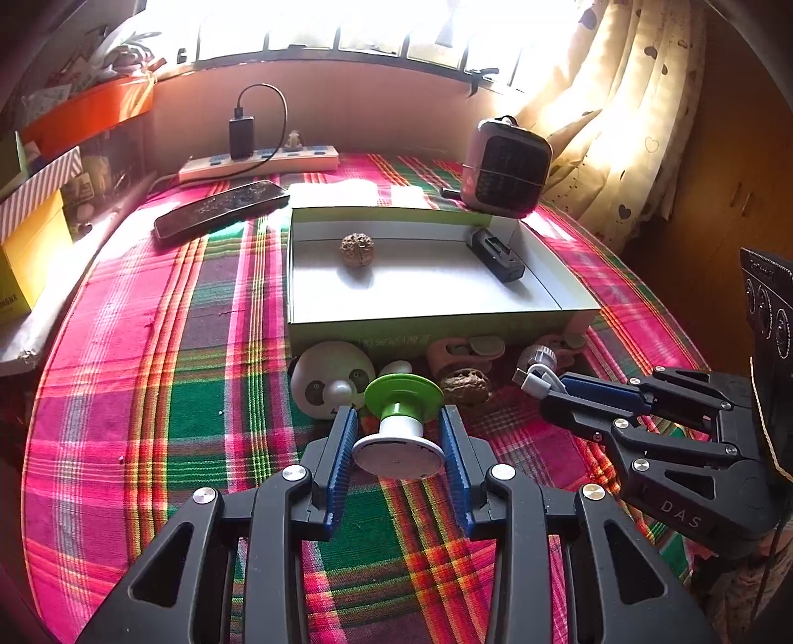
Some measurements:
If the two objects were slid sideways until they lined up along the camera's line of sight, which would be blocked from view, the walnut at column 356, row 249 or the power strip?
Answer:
the power strip
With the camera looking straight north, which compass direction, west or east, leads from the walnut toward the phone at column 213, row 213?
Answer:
west
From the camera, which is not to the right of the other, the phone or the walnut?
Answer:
the phone
